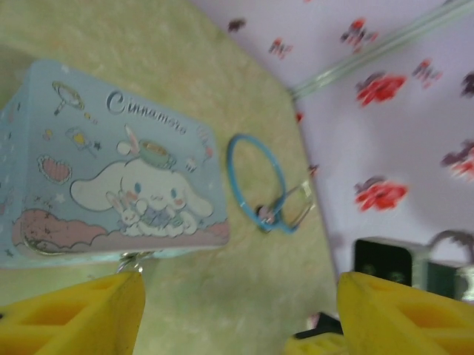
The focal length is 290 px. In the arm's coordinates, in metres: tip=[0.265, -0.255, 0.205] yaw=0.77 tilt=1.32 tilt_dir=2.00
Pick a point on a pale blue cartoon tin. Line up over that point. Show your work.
Pale blue cartoon tin: pixel (111, 170)
Going straight down, the gripper lands at: (8, 324)
Gap right in the image ≈ -0.003 m
Gap up in the image ≈ 0.090 m
Image right, in the arm's axes = (cos(yaw), sin(yaw)) = (cos(0.77), sin(0.77)) = (0.718, 0.696)
Image up, in the arm's axes = (-sin(yaw), cos(yaw)) = (-0.696, 0.718)
Move = gap right · image right + gap up · image up = -0.003 · (0.718, 0.696) + 0.090 · (-0.696, 0.718) = (-0.065, 0.063) m
Target = tip + move = (0.265, -0.255) + (-0.065, 0.063) = (0.200, -0.192) m
Distance to move = √((-0.065)² + 0.063²) = 0.091 m
Already lined up (within 0.02 m)? 0.091 ≥ 0.02, so no
